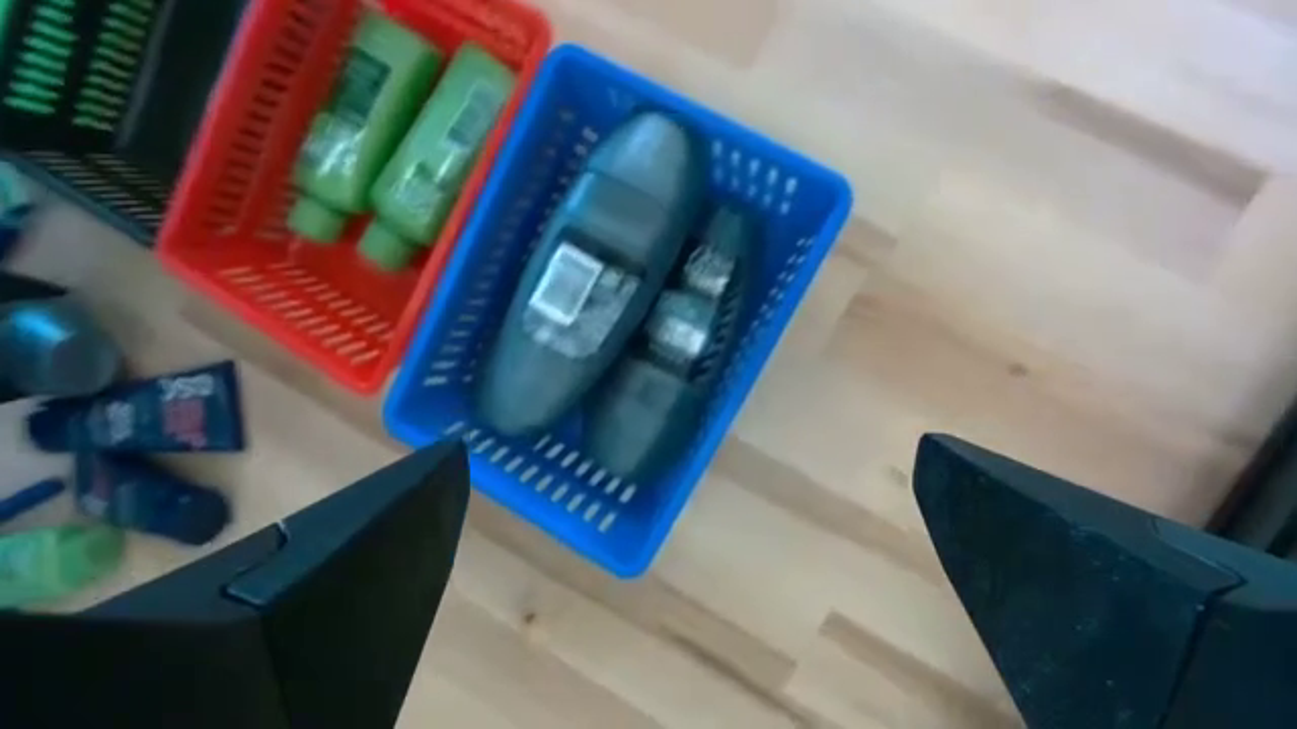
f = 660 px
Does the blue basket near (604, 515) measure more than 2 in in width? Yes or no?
yes
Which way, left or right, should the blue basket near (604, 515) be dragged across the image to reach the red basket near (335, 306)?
left
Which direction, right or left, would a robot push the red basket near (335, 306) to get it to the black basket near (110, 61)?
left
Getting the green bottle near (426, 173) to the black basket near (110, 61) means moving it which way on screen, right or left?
left
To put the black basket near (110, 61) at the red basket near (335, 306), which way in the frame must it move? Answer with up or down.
down
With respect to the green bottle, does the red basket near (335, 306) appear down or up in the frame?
down
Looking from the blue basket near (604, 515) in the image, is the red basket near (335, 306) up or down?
up
